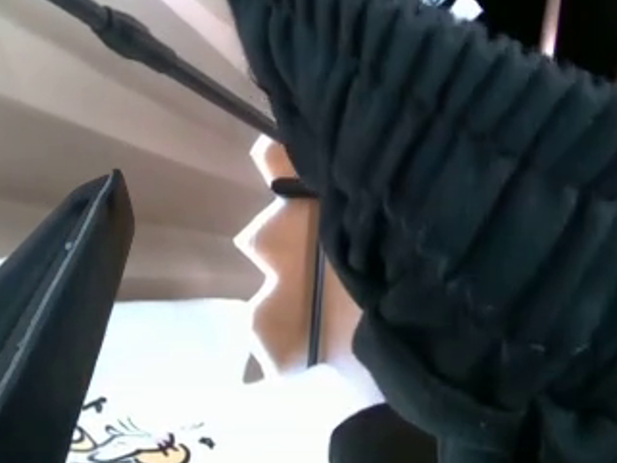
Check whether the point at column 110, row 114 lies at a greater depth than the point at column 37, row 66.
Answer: yes
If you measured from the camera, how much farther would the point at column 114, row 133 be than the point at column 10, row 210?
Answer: around 4.3 inches
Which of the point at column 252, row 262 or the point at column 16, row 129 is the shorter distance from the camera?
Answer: the point at column 16, row 129
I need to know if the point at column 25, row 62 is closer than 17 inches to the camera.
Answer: no
